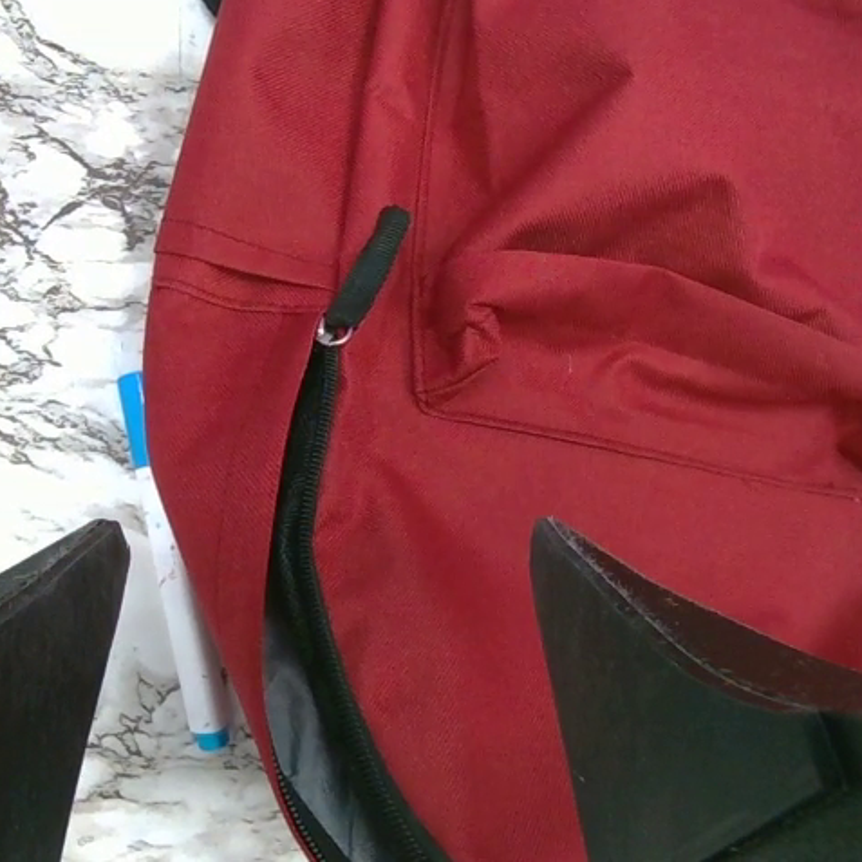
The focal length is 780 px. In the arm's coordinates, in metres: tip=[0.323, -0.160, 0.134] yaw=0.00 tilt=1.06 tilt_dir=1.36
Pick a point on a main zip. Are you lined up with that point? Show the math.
Main zip: pixel (306, 537)
Spot straight below the gripper: (256, 541)
Gap right in the picture ~ 0.017 m
Gap up in the picture ~ 0.002 m
Picture right, in the arm's axes = (cos(yaw), sin(yaw)) = (cos(0.00), sin(0.00)) = (1.000, 0.000)
Picture up, in the arm's axes = (-sin(yaw), cos(yaw)) = (0.000, 1.000)
Move = gap right * picture right + gap up * picture up = 0.017 * (1.000, 0.000) + 0.002 * (0.000, 1.000) = (0.017, 0.002) m
Goal = tip + move = (0.323, -0.160) + (0.017, 0.002) = (0.340, -0.158) m
Length of the move = sqrt(0.017**2 + 0.002**2) = 0.017 m
Lined up (within 0.02 m)? 0.017 < 0.02, so yes
